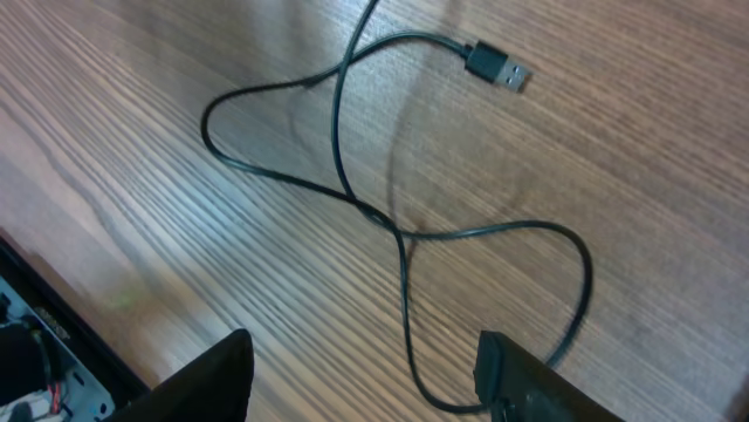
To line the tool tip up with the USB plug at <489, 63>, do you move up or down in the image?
up

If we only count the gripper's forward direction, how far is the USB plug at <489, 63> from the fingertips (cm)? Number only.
13.5

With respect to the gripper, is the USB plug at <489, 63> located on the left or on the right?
right

